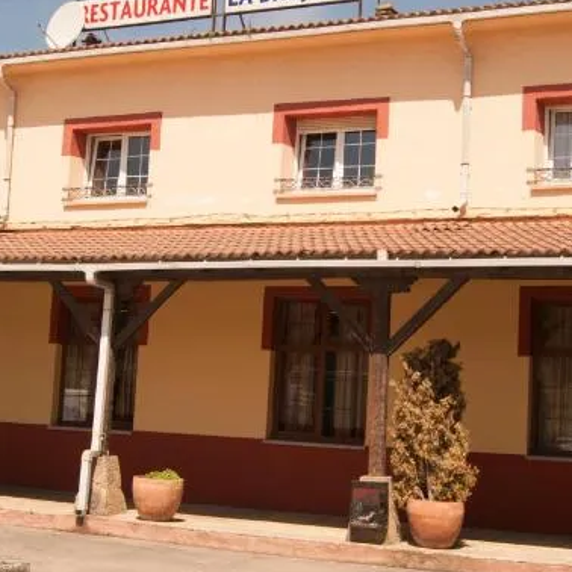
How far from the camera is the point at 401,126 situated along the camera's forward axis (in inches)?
534

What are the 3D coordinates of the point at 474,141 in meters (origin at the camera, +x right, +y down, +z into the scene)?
(2.13, -1.64, 13.17)

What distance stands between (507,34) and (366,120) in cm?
194

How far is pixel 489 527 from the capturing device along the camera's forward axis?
41.4 ft

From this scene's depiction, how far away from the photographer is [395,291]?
37.4 ft

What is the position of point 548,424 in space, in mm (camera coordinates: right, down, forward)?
(2861, 1508, 12753)

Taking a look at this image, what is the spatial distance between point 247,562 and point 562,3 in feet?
22.1

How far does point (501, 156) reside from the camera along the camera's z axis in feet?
42.8

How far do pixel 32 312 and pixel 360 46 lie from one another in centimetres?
561

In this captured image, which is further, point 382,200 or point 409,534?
point 382,200

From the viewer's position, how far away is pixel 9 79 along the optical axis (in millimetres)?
15830

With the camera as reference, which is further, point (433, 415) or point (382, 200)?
point (382, 200)

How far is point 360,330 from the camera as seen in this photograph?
11.4 meters

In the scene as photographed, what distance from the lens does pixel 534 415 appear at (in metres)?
12.7

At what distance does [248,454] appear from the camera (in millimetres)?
13864

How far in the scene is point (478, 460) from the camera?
1265 centimetres

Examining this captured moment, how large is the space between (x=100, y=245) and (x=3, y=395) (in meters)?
3.42

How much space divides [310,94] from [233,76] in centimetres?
111

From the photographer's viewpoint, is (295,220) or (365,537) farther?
(295,220)

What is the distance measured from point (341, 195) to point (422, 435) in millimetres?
3674

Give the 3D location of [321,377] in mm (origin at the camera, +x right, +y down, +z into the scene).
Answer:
(425, 1093, 13965)
